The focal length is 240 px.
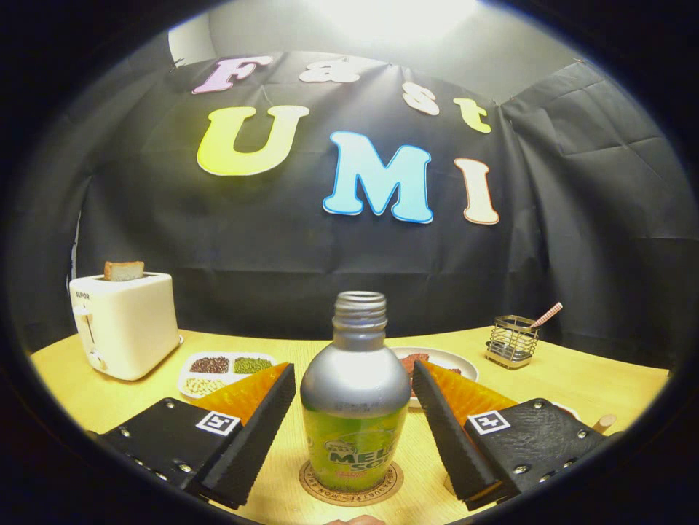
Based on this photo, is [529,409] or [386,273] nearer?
[529,409]

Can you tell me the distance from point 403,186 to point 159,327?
692 mm

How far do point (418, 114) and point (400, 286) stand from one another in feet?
2.34

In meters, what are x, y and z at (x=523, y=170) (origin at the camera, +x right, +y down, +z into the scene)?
(0.787, -0.493, 0.796)

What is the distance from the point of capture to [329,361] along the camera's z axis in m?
0.11

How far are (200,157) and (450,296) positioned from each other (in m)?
0.85

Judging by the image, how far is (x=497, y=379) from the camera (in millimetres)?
294

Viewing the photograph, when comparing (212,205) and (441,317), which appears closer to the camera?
(212,205)

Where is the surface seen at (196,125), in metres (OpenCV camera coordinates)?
(-0.454, -0.468, 0.476)

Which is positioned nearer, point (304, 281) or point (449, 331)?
point (304, 281)

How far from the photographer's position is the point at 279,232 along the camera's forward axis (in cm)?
54.6

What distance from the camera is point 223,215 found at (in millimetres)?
508

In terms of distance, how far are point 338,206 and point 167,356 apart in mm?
539

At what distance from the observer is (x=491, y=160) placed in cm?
78.4

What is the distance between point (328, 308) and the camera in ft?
1.88

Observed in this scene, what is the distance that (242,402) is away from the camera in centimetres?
8.8

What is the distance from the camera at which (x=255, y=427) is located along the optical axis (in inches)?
2.76

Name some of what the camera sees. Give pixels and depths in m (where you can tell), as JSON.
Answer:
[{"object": "round cork coaster", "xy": [352, 499]}, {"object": "wire holder", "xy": [513, 340]}, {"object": "white toaster", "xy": [124, 324]}, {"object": "silver bottle", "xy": [355, 397], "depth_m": 0.095}, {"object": "yellow table", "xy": [582, 383]}]
